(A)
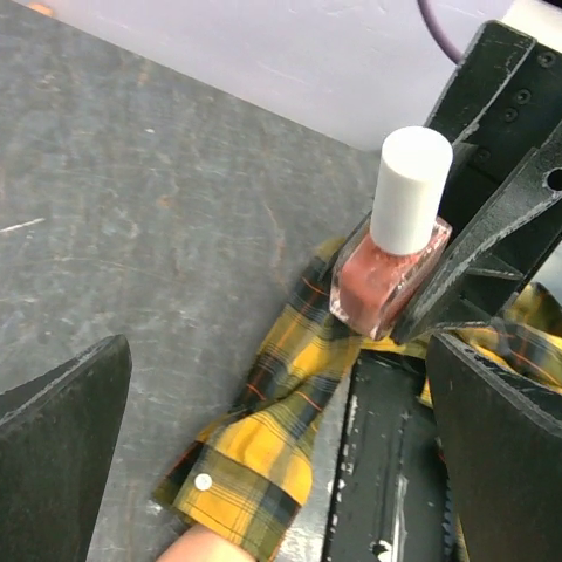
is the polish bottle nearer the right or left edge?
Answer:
Right.
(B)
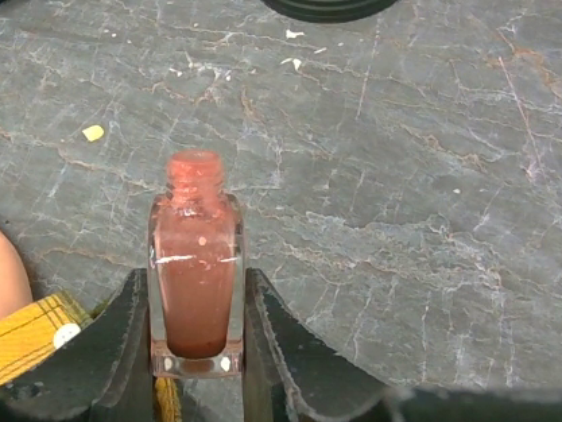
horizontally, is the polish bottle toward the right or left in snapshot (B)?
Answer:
Left.
